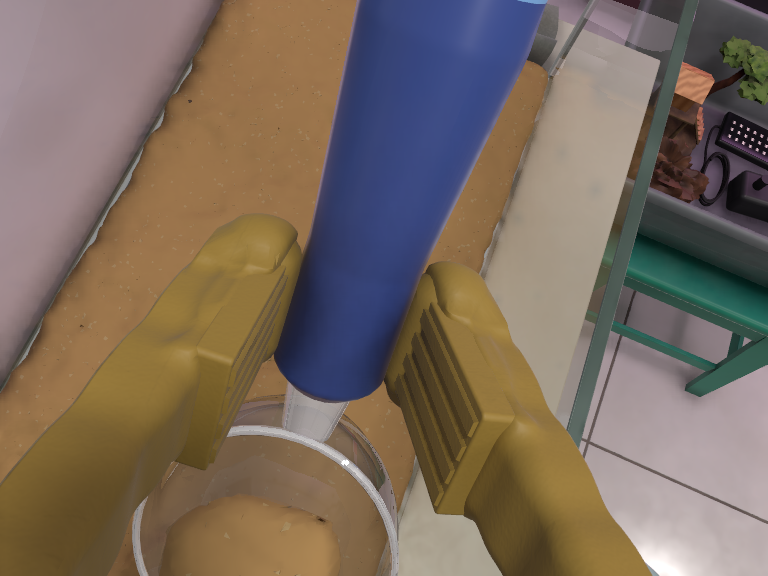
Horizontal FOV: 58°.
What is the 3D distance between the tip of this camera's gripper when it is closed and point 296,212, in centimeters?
49.6

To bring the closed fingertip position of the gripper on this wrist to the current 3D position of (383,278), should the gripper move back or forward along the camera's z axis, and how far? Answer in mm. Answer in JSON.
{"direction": "back", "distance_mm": 20}

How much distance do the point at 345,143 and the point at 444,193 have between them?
1.7cm

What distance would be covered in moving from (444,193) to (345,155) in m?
0.016

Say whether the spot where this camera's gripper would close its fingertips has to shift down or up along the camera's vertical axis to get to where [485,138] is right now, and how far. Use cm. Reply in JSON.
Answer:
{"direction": "up", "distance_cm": 2.7}

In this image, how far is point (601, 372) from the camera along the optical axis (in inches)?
48.37

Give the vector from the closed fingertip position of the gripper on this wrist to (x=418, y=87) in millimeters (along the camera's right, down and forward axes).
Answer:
(12, -31, -39)

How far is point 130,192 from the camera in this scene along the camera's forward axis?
2.016 ft

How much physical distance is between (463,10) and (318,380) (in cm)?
6.7

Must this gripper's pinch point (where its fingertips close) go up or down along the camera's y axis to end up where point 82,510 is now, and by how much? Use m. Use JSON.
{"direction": "down", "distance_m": 0.019}

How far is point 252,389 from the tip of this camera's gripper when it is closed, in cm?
45.4

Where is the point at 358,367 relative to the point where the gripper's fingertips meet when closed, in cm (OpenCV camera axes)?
(0.3, 1.1, -1.0)

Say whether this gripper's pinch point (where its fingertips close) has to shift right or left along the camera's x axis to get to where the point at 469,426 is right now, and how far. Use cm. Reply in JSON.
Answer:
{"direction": "right", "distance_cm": 2.0}

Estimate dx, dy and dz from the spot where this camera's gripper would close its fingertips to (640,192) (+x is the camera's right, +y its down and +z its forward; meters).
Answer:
(0.109, -0.041, 0.140)

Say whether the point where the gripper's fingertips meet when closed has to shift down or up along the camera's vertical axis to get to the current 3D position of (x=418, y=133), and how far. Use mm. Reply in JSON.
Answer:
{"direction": "up", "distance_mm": 26}

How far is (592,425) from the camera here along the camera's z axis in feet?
3.929

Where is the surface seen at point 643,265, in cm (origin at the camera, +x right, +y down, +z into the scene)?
(35.9, -3.1, 96.6)

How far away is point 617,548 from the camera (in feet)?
0.288

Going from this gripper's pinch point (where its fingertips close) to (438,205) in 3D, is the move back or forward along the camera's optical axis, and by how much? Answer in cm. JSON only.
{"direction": "back", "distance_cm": 2.5}

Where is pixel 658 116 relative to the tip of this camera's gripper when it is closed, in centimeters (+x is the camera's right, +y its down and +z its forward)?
(12.1, -7.4, 15.2)
